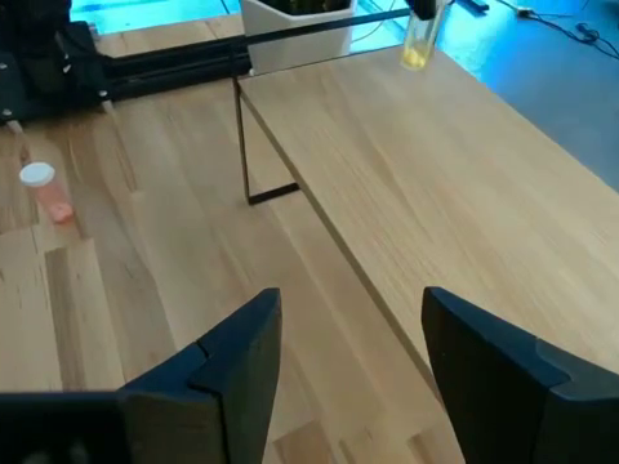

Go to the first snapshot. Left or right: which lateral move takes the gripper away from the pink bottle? Right
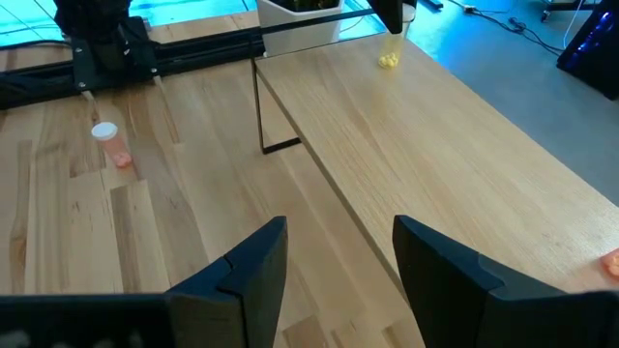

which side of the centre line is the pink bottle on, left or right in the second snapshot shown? Left
